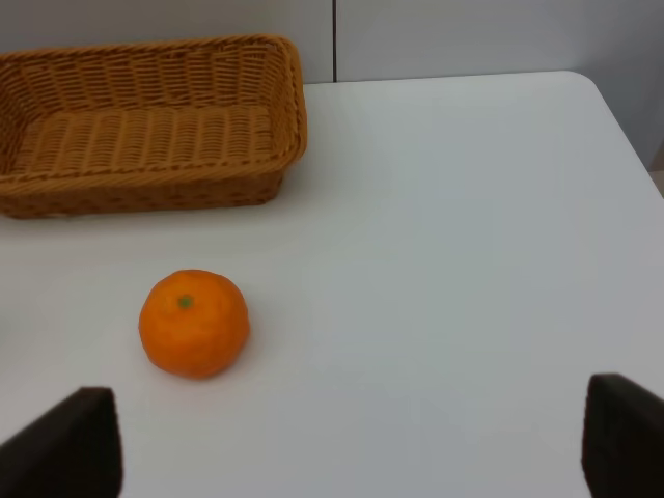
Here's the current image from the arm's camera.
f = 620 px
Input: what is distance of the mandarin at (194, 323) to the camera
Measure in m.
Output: 0.411 m
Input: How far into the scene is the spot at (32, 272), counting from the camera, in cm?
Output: 51.0 cm
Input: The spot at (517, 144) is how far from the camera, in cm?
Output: 60.4 cm
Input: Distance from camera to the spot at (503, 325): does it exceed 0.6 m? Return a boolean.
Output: False
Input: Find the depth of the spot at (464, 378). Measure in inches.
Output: 16.8 in
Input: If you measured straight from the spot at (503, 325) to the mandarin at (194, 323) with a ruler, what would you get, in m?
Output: 0.220 m
